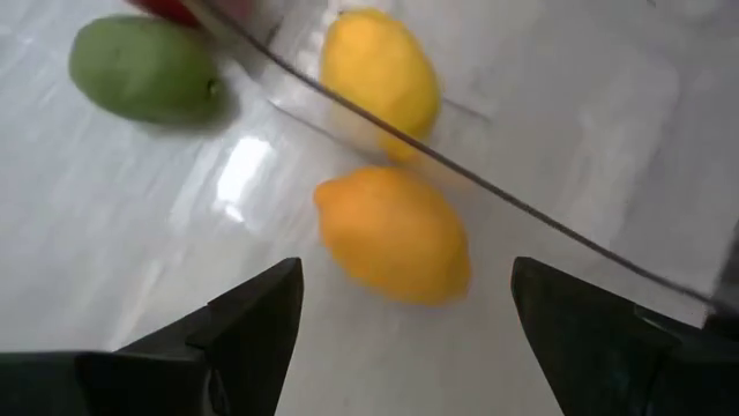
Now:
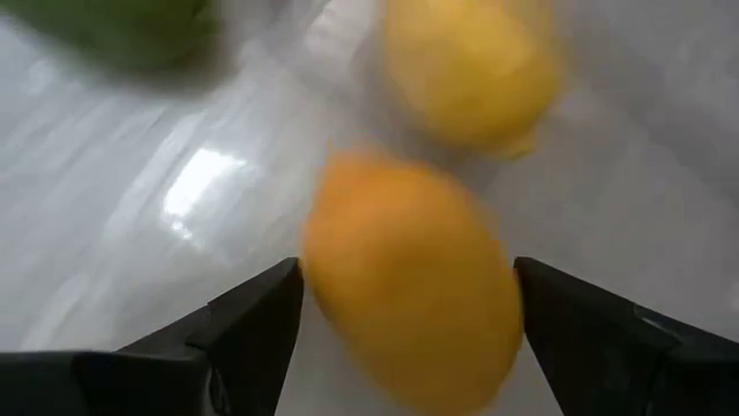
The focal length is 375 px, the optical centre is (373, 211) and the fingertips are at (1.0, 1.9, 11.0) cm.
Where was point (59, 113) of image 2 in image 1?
[138, 157]
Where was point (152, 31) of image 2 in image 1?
[186, 106]
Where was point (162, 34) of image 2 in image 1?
[191, 106]
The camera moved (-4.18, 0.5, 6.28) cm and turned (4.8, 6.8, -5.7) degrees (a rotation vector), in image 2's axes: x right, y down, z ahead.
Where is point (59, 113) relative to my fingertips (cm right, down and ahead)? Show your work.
In image 1: (138, 157)
Lens distortion: small
Without the rotation = (138, 157) rotated by (-4.8, -6.8, 5.7) degrees = (80, 158)
Disparity in y = 158 − 113 = 45 px
Pixels from centre = 158 − 211 = -53 px
Depth = (focal length × move down − pixels from centre × move ahead) / disparity = (375 × 0.5 − (-53) × 6.28) / 45 = (187.5 − (-332.84)) / 45 = 520.34 / 45 = 11.6 cm
Right of the camera = (x − centre x) × depth / focal length = (59 − 373) × 11.6 / 375 = -9.7 cm
Down from the camera = (y − centre y) × depth / focal length = (113 − 211) × 11.6 / 375 = -3.0 cm
Offset = (right, down, depth) − fingertips = (-9.7, -3.0, 11.6) − (1.0, 1.9, 11.0) = (-10.7, -4.9, 0.6) cm
Would closing now pinch that exact spot? no
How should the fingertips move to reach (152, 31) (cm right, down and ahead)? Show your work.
In image 1: (186, 106)
Lens distortion: small
Without the rotation = (186, 106) rotated by (-4.8, -6.8, 5.7) degrees = (143, 112)
Disparity in y = 112 − 31 = 81 px
Pixels from centre = 112 − 211 = -99 px
Depth = (focal length × move down − pixels from centre × move ahead) / disparity = (375 × 0.5 − (-99) × 6.28) / 81 = (187.5 − (-621.72)) / 81 = 809.22 / 81 = 10.0 cm
Right of the camera = (x − centre x) × depth / focal length = (152 − 373) × 10.0 / 375 = -5.9 cm
Down from the camera = (y − centre y) × depth / focal length = (31 − 211) × 10.0 / 375 = -4.8 cm
Offset = (right, down, depth) − fingertips = (-5.9, -4.8, 10.0) − (1.0, 1.9, 11.0) = (-6.9, -6.7, -1.0) cm
Would closing now pinch that exact spot? no
